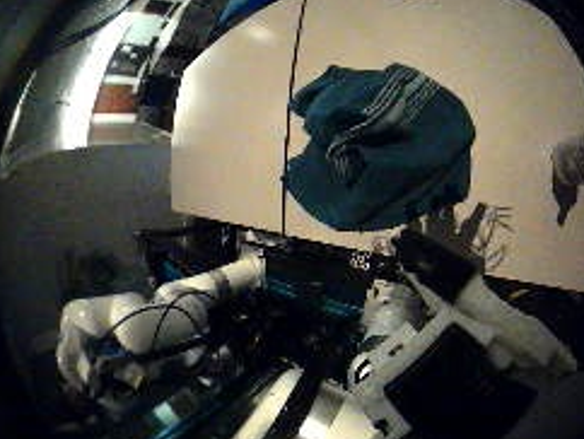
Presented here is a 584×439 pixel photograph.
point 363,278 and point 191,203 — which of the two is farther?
point 191,203

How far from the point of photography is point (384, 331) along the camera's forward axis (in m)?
0.25

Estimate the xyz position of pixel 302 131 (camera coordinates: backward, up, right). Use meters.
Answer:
(-0.393, 0.198, 0.020)

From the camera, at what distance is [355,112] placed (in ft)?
0.67

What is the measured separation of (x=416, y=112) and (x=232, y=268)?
58.3cm

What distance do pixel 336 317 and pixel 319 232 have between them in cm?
25.5

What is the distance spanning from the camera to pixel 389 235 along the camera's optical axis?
0.30 meters

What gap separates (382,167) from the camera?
0.673ft

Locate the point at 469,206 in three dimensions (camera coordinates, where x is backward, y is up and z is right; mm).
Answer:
(-214, 30, 286)

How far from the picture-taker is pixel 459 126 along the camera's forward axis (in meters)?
0.18

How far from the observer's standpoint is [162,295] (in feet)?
1.19

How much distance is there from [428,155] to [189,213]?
876 millimetres

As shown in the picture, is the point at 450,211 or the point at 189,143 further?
the point at 189,143

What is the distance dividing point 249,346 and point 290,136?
24.64 inches

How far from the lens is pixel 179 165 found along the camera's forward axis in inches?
32.75

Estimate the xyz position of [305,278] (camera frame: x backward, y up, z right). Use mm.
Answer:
(-496, -165, 34)

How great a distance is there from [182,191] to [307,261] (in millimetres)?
711

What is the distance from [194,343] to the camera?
283 millimetres

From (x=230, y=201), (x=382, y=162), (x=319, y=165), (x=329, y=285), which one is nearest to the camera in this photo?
(x=382, y=162)

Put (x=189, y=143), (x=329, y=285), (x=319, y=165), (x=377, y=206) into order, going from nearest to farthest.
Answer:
(x=377, y=206) < (x=319, y=165) < (x=329, y=285) < (x=189, y=143)

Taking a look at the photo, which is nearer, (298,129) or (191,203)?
(298,129)

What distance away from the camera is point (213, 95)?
619 mm

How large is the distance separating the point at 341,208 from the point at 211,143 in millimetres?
557
